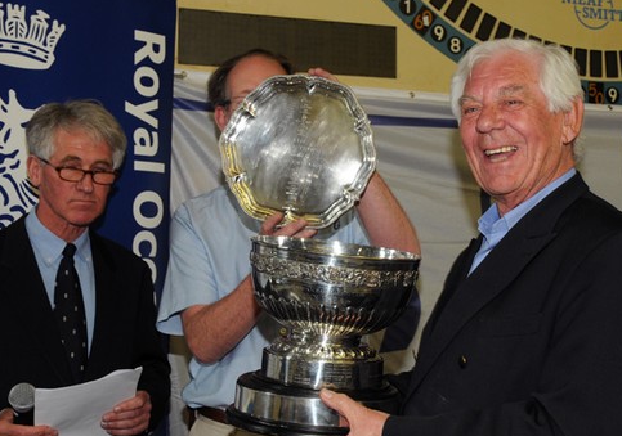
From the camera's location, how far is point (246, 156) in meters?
2.15

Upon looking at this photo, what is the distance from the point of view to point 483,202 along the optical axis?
3.62 metres

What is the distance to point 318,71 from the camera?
85.0 inches

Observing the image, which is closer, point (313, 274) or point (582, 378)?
point (582, 378)

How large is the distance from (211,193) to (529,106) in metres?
0.93

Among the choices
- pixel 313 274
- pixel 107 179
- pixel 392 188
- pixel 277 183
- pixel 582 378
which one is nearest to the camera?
pixel 582 378

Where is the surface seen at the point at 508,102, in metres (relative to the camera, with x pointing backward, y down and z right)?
(-1.72, -0.20, 0.34)

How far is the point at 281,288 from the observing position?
1694mm

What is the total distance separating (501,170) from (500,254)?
6.4 inches

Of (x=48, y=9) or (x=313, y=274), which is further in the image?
(x=48, y=9)

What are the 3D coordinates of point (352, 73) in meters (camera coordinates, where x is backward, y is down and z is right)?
(-3.78, -0.54, 0.15)

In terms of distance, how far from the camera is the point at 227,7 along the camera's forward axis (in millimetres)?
3599

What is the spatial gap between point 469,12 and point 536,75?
7.87 feet

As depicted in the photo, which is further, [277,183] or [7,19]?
[7,19]

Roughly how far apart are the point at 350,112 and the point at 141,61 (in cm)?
93

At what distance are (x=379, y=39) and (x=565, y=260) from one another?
96.5 inches

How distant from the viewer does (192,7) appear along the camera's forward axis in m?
3.54

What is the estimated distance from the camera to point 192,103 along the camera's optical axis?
3239 millimetres

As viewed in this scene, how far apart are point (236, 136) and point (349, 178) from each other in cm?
26

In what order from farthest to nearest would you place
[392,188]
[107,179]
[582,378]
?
[392,188], [107,179], [582,378]

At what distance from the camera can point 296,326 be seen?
1.76 meters

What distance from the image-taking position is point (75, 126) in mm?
2519

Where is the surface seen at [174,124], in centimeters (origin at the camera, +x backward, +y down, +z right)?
(-321, -30, -43)
